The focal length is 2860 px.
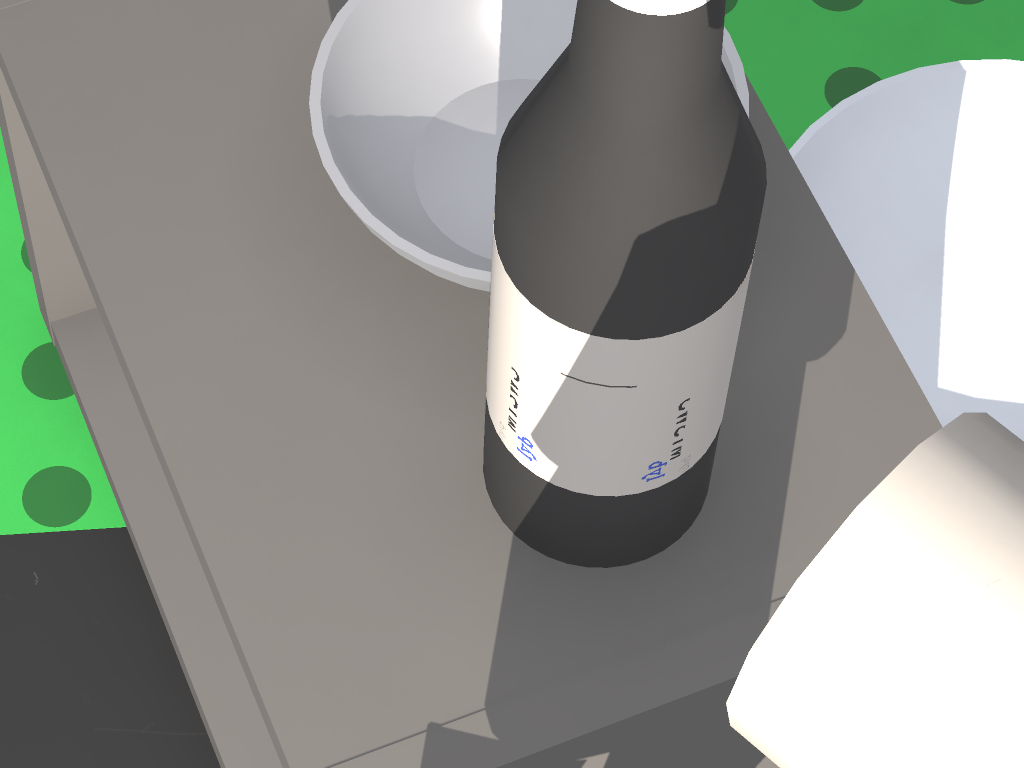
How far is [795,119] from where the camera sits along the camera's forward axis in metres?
1.037

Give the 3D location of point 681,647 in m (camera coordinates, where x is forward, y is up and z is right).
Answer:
(0.726, -0.067, 0.043)

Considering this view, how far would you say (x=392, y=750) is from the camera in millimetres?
709

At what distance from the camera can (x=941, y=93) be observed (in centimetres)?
100.4

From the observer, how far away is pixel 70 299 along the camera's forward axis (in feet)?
3.150

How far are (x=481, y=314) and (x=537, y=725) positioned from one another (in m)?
0.121

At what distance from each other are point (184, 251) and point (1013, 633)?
44.0 cm

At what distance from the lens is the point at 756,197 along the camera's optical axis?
624 millimetres

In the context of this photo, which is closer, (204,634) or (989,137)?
(204,634)

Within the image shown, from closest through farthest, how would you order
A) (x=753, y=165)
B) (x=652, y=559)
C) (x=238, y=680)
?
(x=753, y=165), (x=652, y=559), (x=238, y=680)

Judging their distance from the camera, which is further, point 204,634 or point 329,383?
point 204,634

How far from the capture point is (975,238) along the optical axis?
1.009 metres

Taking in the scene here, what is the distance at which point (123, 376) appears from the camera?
3.141 ft

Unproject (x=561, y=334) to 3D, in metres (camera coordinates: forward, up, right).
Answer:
(0.642, 0.011, 0.011)

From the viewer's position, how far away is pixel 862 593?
1.250 ft

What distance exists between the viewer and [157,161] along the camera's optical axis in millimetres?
795

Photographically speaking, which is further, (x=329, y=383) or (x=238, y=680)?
(x=238, y=680)

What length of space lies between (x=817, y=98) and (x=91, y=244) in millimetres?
352

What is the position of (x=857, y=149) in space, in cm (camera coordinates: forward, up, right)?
(99.9, 8.2, 12.1)

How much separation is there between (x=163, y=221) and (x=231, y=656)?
18.0cm

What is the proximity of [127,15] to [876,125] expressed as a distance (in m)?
0.299

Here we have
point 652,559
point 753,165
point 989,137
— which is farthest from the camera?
point 989,137

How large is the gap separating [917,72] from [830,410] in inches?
10.61
